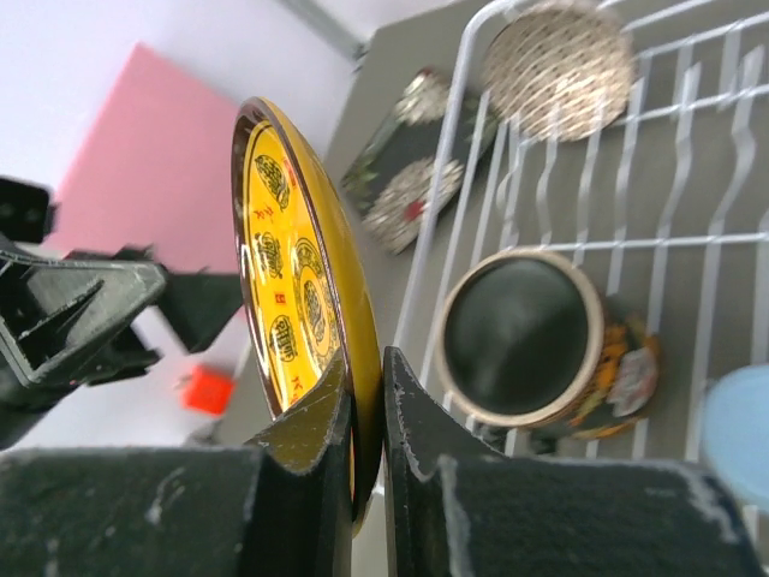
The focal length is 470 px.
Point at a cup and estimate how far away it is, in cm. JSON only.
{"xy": [537, 351], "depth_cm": 25.4}
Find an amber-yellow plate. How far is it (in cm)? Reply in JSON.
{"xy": [308, 305], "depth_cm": 20.0}
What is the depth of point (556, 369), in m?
0.243
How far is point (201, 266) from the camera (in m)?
0.690
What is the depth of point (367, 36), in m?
0.798
